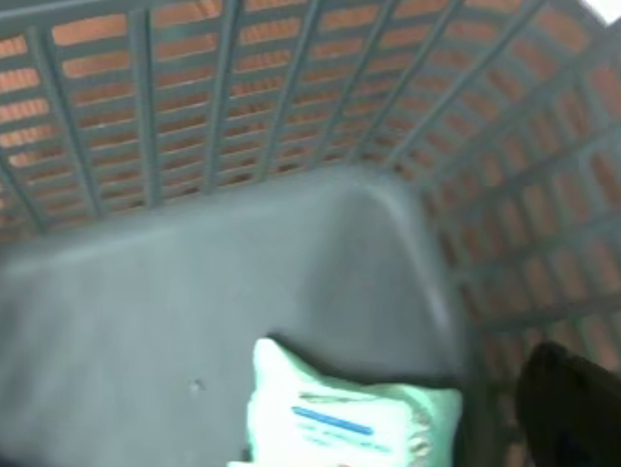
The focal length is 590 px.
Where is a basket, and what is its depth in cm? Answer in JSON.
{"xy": [487, 28], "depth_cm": 28.7}
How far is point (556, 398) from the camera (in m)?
0.085
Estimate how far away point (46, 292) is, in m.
0.380
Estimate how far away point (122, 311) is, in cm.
38.1
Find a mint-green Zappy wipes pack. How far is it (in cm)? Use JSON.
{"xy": [345, 436], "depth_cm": 33.5}
